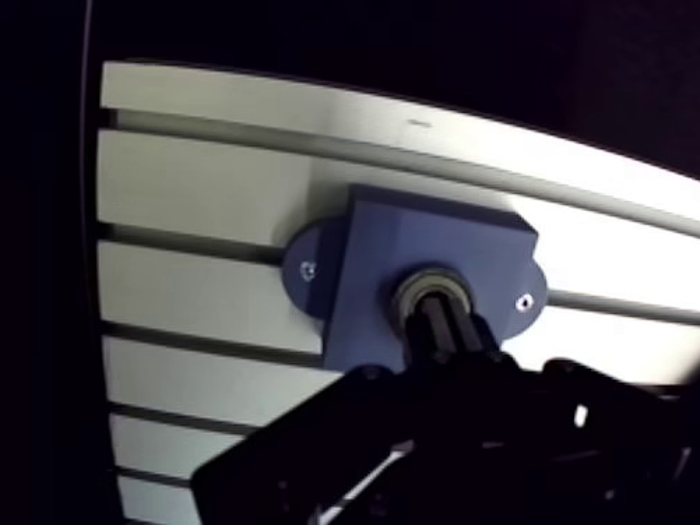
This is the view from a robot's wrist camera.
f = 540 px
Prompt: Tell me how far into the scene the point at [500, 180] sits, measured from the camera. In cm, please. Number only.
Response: 22.5

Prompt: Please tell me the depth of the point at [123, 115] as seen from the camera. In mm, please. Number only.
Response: 205

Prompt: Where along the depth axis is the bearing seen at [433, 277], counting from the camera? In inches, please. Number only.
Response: 7.9

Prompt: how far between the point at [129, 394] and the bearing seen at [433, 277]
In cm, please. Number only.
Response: 16.6

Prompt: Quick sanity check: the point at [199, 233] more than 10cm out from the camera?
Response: Yes

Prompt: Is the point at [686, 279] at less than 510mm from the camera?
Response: Yes

